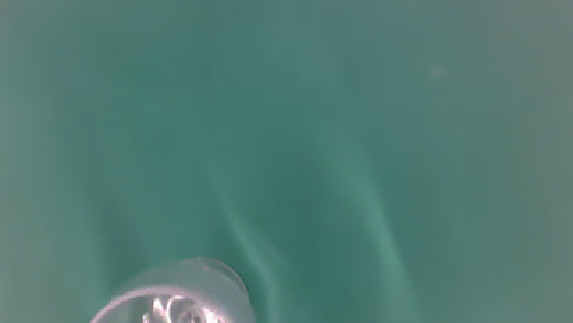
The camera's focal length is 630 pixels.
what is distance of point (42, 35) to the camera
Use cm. 40.5
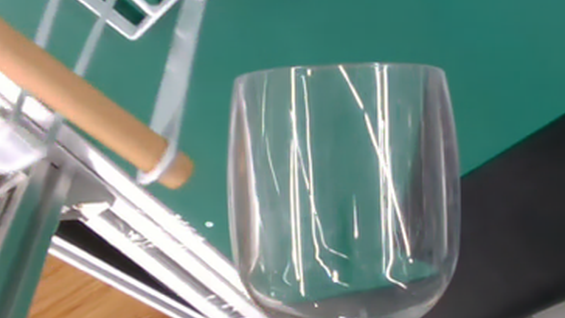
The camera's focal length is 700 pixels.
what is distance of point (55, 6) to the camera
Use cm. 37.5
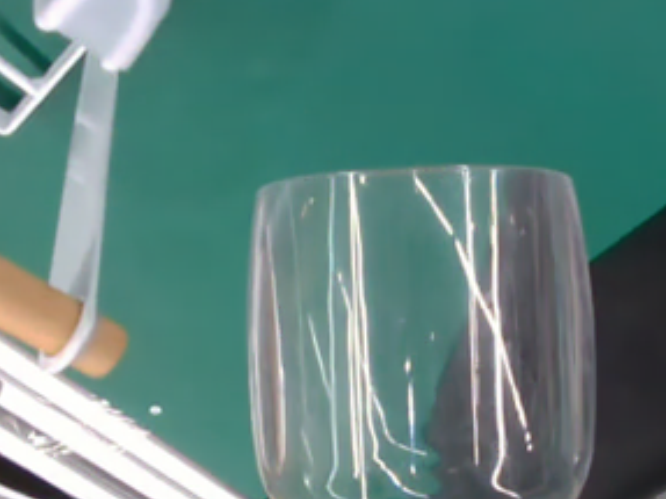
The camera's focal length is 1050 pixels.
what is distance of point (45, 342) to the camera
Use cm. 24.3
